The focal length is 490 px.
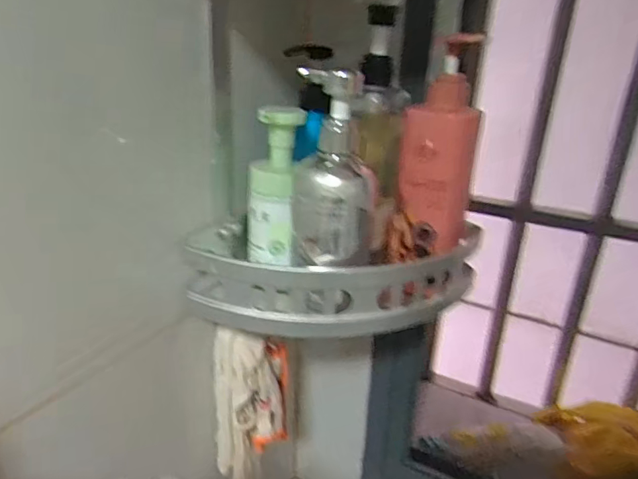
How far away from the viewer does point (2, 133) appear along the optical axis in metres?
0.461

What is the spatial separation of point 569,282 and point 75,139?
0.690 metres

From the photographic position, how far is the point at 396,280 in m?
0.416

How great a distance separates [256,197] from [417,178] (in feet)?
0.489

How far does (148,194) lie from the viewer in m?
0.502

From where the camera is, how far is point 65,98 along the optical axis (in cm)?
48.3

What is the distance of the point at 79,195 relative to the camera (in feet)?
1.587

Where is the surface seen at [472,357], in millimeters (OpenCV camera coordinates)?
(284, 218, 914)

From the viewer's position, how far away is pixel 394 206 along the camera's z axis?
472 millimetres

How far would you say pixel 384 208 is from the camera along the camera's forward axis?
1.580ft

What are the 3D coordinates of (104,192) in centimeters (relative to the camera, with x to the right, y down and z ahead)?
(-21.3, -4.6, 49.1)

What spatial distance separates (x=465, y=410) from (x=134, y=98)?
752 mm

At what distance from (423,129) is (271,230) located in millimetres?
162

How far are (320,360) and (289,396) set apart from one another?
0.095 m

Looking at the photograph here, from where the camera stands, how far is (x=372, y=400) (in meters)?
0.664

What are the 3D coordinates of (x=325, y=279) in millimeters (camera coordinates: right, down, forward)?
(6, 33, 414)

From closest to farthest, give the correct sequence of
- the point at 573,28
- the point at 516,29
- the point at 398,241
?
the point at 398,241, the point at 573,28, the point at 516,29

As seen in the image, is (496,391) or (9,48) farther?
(496,391)

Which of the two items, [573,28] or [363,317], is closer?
[363,317]

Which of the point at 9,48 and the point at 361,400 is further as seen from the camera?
the point at 361,400

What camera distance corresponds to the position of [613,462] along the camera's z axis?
688mm

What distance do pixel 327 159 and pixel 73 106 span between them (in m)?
0.271

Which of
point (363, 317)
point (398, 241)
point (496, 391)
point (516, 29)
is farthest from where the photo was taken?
point (496, 391)
